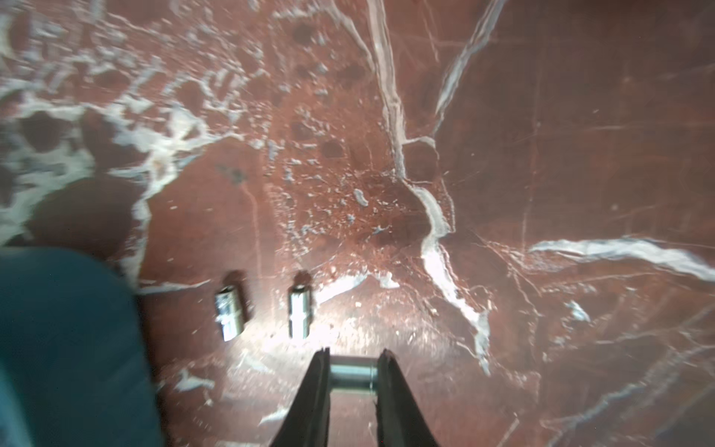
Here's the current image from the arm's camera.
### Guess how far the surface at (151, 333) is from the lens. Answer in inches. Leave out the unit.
6.1

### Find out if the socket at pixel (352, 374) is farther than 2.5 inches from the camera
Yes

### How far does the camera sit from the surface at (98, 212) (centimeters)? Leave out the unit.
14.4

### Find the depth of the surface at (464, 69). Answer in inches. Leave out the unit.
4.8

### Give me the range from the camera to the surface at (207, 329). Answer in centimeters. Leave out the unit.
15.3

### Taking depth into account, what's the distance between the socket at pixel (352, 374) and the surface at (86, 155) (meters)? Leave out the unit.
0.177

